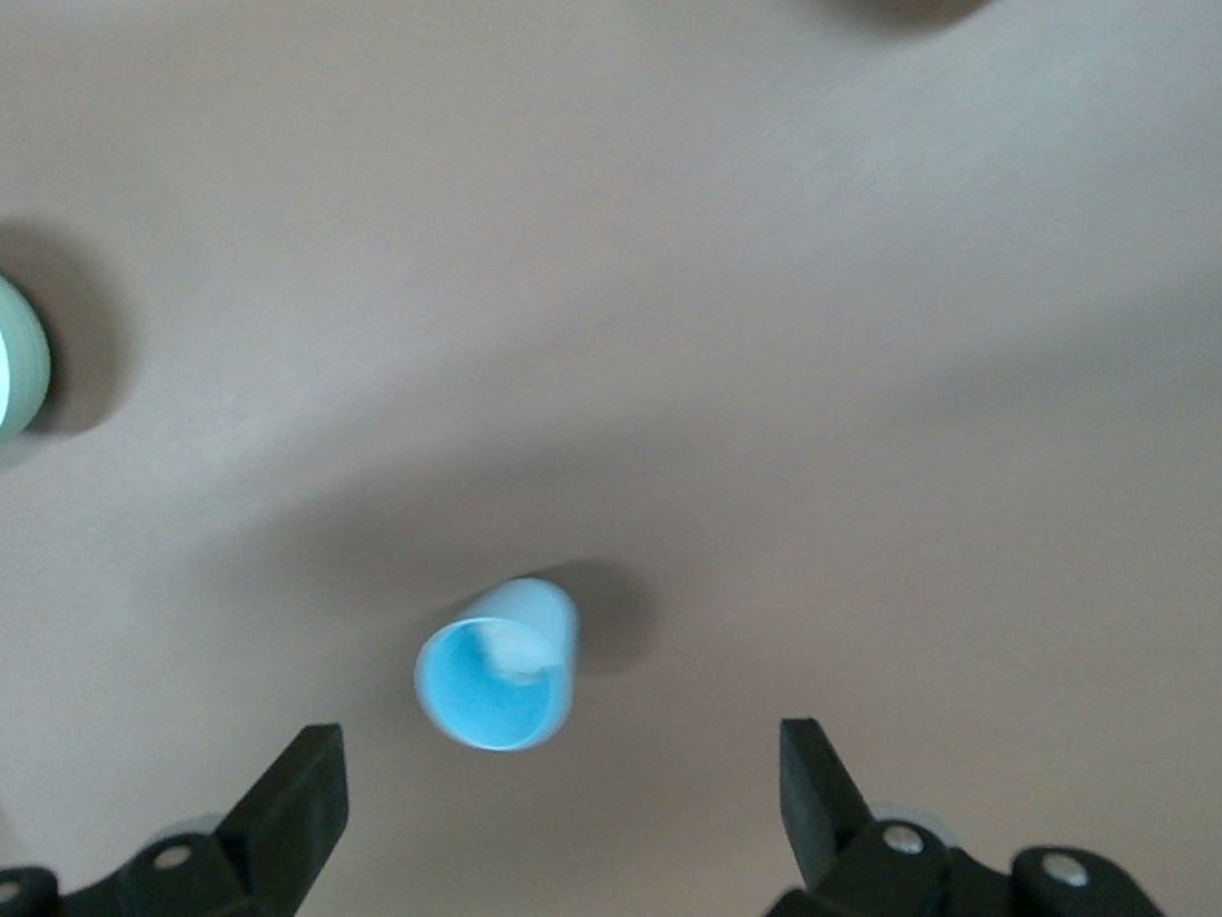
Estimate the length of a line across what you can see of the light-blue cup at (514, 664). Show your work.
Actual size ≈ 8.0 cm
Edges: (417, 664), (573, 664)
Size in pixels = 573 - 417 = 156 px
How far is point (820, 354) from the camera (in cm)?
39.9
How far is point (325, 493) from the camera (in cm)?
44.9
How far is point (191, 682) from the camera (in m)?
0.489
